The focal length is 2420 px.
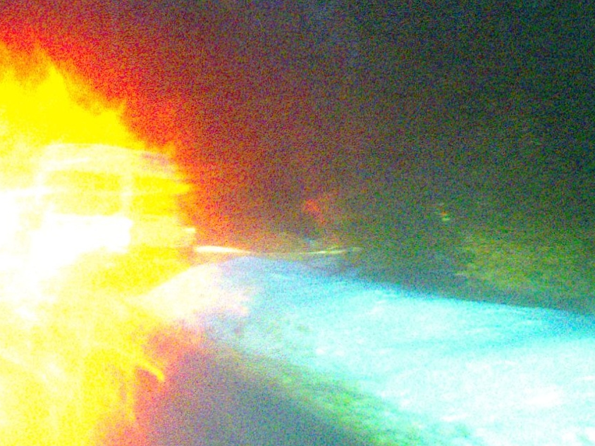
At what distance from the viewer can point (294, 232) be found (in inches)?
2821

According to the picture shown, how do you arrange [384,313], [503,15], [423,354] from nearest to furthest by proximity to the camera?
1. [423,354]
2. [384,313]
3. [503,15]

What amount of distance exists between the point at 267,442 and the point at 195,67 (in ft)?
194

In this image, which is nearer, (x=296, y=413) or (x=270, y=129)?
(x=296, y=413)

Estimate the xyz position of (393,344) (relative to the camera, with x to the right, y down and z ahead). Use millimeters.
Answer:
(834, 1047, 20969)

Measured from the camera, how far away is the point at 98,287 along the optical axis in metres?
26.1

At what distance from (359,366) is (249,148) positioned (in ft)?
176

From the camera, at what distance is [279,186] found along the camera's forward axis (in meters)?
73.8

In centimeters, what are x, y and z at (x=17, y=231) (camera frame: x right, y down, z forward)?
(-299, 9, 2605)

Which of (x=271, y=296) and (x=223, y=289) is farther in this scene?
(x=223, y=289)

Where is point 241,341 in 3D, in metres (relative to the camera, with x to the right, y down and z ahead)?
(-0.58, 1.20, 24.82)

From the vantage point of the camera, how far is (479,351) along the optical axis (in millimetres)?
18052

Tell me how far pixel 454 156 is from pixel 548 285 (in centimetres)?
862

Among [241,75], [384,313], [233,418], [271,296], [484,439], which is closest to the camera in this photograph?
[484,439]

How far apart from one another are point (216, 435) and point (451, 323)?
619 centimetres

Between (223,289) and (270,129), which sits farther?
(270,129)

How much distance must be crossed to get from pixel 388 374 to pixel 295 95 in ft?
184

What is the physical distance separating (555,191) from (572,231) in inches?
19.9

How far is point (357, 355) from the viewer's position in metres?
20.9

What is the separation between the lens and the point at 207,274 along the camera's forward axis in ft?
124

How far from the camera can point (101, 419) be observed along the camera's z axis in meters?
16.5

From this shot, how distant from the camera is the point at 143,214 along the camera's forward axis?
151 ft

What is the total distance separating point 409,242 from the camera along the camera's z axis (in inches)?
1437
